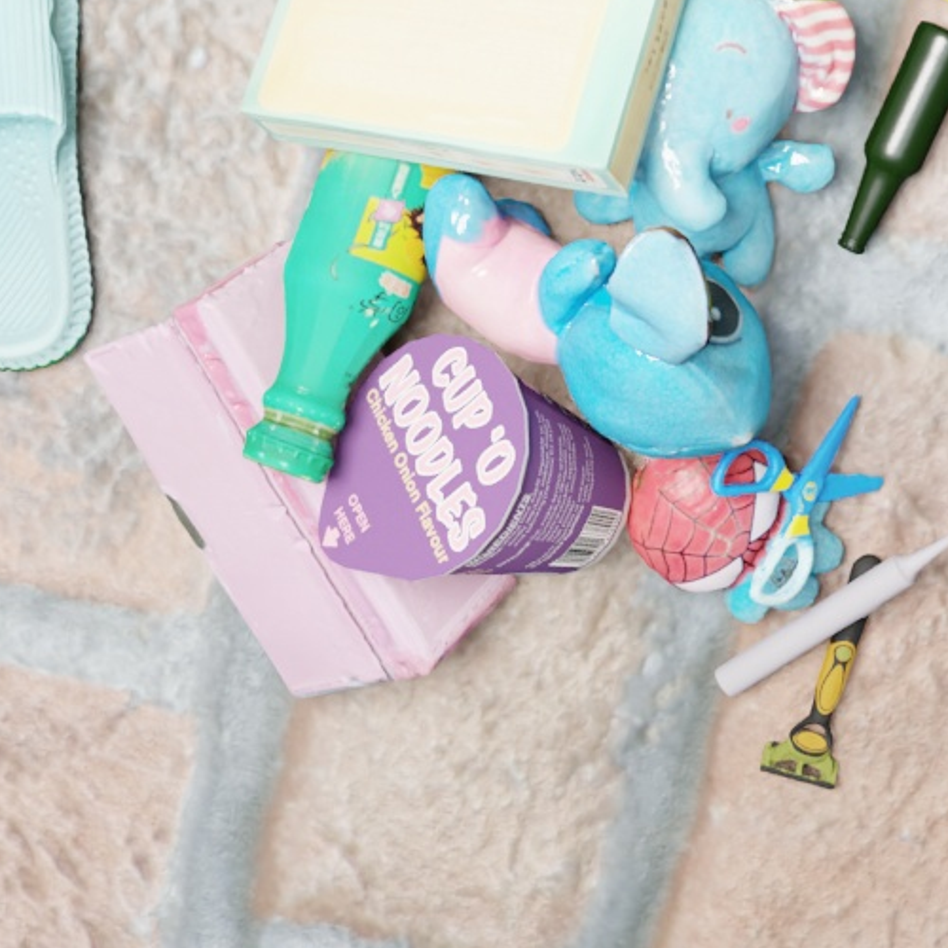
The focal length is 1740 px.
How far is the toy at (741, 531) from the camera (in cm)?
93.9
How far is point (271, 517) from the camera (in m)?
0.892
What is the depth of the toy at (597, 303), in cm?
83.5
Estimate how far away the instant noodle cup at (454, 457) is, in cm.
89.5
